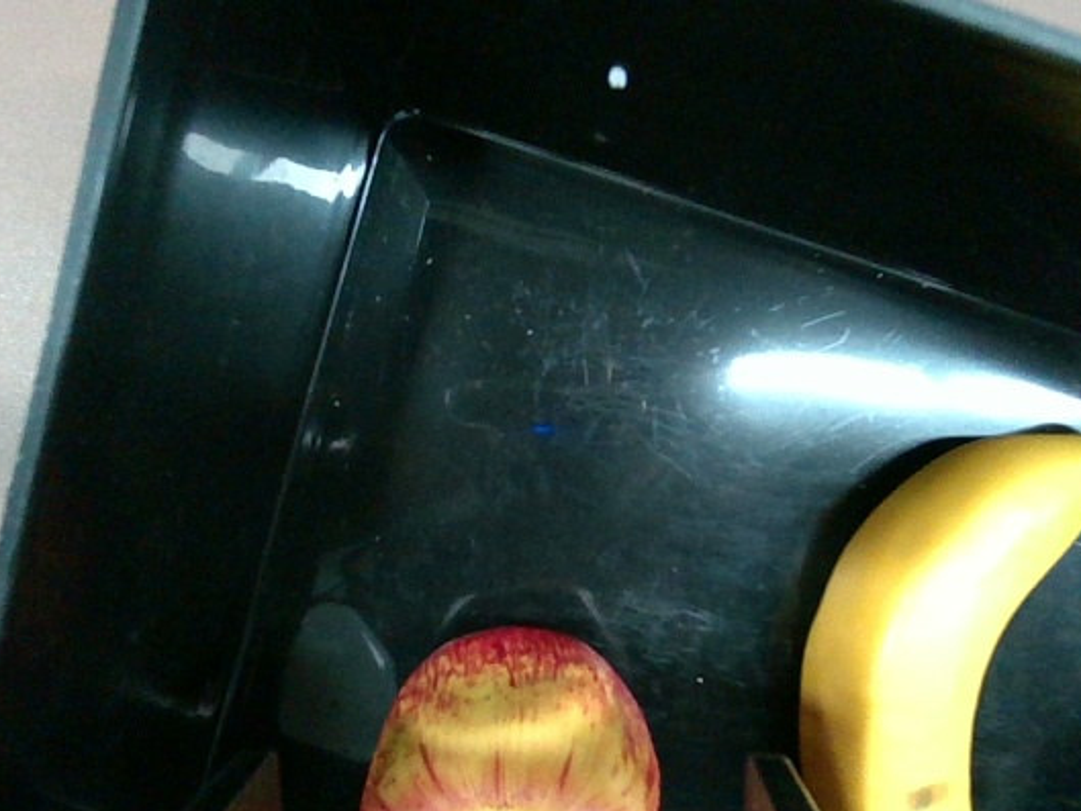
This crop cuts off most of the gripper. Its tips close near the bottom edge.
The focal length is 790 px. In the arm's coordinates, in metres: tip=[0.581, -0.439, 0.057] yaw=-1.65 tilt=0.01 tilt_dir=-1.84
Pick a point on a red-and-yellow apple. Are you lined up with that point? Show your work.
Red-and-yellow apple: pixel (509, 801)
Where the gripper would land: (512, 798)
Offset right in the image ~ 0.000 m
Offset up in the image ~ 0.003 m
Image right, in the arm's axes = (cos(yaw), sin(yaw)) = (cos(-1.65), sin(-1.65)) = (-0.079, -0.997)
Image up, in the arm's axes = (-sin(yaw), cos(yaw)) = (0.997, -0.079)
Move = offset right * image right + offset up * image up = 0.000 * (-0.079, -0.997) + 0.003 * (0.997, -0.079) = (0.003, 0.000) m
Target = tip + move = (0.581, -0.439) + (0.003, 0.000) = (0.584, -0.439) m
Length of the move = sqrt(0.003**2 + 0.000**2) = 0.003 m
Lined up (within 0.02 m)? 0.003 < 0.02, so yes
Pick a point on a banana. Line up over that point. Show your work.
Banana: pixel (926, 654)
Where the gripper would land: (512, 798)
Offset right in the image ~ 0.098 m
Offset up in the image ~ 0.023 m
Image right, in the arm's axes = (cos(yaw), sin(yaw)) = (cos(-1.65), sin(-1.65)) = (-0.079, -0.997)
Image up, in the arm's axes = (-sin(yaw), cos(yaw)) = (0.997, -0.079)
Move = offset right * image right + offset up * image up = 0.098 * (-0.079, -0.997) + 0.023 * (0.997, -0.079) = (0.015, -0.100) m
Target = tip + move = (0.581, -0.439) + (0.015, -0.100) = (0.596, -0.539) m
Length of the move = sqrt(0.015**2 + (-0.100)**2) = 0.101 m
Lined up before moving (within 0.02 m)? 0.101 >= 0.02, so no
